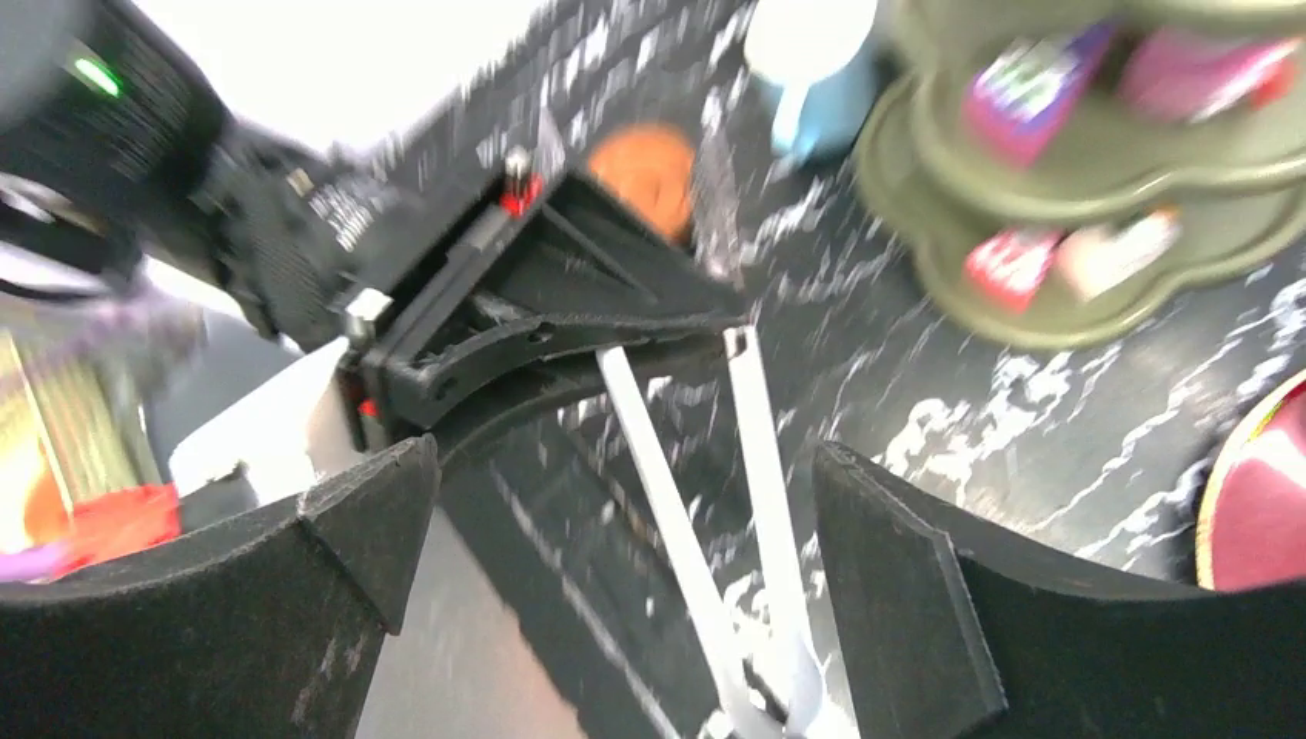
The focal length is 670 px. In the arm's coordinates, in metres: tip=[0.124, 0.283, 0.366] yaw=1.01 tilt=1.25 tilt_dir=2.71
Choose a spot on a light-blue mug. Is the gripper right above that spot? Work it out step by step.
Light-blue mug: pixel (809, 46)
Where the gripper would land: (821, 567)
Offset right in the picture: about 0.040 m
Offset up in the picture: about 0.324 m
Picture right, in the arm's axes = (cos(yaw), sin(yaw)) = (cos(1.01), sin(1.01)) = (0.532, 0.847)
Picture up, in the arm's axes = (-sin(yaw), cos(yaw)) = (-0.847, 0.532)
Move = offset right * picture right + offset up * picture up = 0.040 * (0.532, 0.847) + 0.324 * (-0.847, 0.532) = (-0.253, 0.206) m
New position = tip + move = (0.124, 0.283) + (-0.253, 0.206) = (-0.129, 0.489) m
Distance to move = sqrt((-0.253)^2 + 0.206^2) = 0.326 m
Lined up (within 0.02 m)? 0.326 >= 0.02, so no
